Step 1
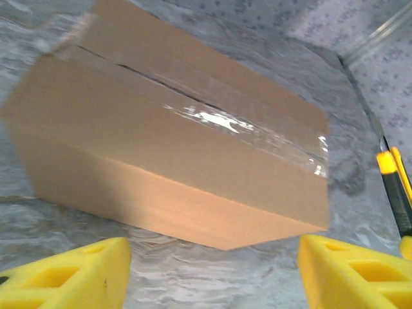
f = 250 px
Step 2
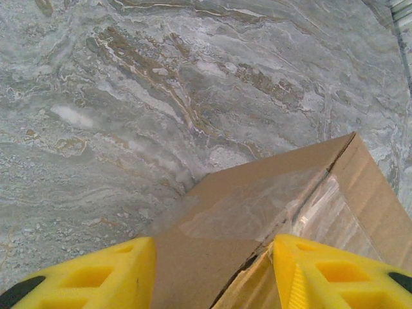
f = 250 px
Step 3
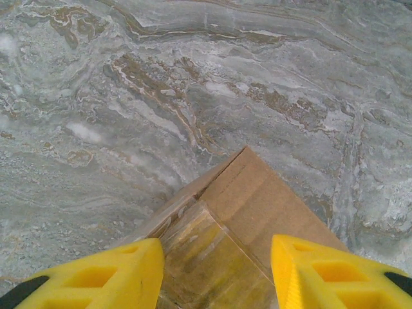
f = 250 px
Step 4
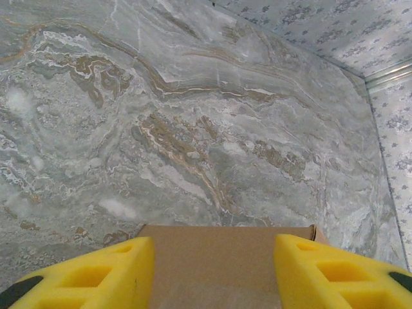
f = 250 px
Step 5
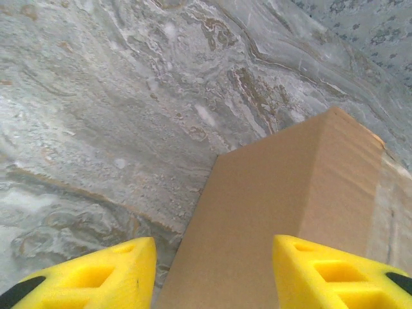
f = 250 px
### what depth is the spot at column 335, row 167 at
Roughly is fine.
around 14 cm

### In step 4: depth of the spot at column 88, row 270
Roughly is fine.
around 7 cm

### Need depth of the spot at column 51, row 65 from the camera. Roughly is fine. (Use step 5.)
around 24 cm

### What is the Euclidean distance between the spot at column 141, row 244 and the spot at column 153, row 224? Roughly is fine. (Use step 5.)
around 18 cm

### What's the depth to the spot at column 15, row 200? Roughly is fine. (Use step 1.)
around 25 cm

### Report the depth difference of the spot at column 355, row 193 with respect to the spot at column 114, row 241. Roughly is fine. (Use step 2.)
around -10 cm

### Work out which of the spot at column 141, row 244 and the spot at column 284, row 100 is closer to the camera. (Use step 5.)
the spot at column 141, row 244

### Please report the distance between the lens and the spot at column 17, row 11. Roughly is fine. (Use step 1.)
around 34 cm

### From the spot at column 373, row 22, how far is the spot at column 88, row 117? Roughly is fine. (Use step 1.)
around 83 cm

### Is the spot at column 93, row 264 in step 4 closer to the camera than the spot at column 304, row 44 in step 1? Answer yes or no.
yes

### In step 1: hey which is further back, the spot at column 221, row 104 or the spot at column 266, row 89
the spot at column 266, row 89

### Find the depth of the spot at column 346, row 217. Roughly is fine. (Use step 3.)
around 32 cm

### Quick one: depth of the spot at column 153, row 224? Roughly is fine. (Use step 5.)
around 26 cm

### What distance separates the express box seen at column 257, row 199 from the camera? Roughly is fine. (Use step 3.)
around 11 cm

